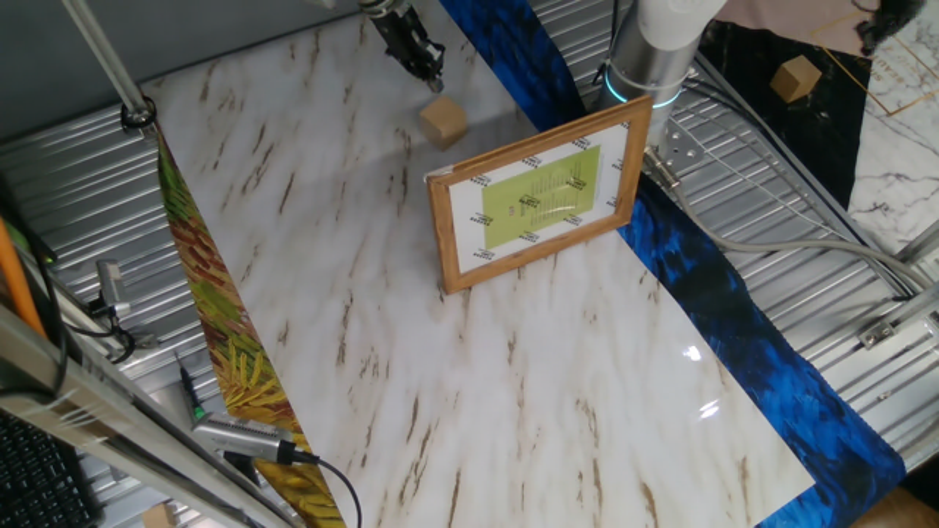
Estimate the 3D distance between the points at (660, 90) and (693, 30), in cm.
12.3
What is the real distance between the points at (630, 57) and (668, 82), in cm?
7.3
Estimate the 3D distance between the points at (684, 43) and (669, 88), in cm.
9.7
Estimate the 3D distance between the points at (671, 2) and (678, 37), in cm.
6.7
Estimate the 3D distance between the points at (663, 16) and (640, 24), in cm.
4.3
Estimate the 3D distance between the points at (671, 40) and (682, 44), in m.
0.022
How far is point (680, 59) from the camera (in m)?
0.990
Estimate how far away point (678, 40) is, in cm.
95.2
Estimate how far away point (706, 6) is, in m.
0.893
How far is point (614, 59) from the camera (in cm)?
105.3
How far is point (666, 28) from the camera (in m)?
0.933
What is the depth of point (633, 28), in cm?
97.3
